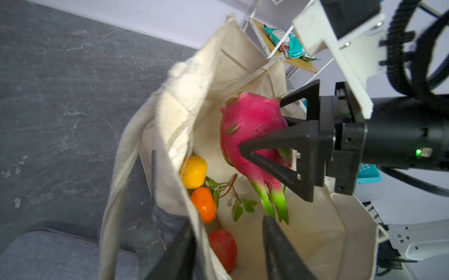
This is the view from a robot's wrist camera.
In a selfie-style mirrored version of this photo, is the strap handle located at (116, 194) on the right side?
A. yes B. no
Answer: A.
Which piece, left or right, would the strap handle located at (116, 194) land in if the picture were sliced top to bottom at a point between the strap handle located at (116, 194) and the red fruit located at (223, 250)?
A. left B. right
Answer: A.
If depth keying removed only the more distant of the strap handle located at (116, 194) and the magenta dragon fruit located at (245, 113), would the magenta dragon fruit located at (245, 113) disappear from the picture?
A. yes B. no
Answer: A.
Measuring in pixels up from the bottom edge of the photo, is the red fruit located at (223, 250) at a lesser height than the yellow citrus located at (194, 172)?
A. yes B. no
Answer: A.
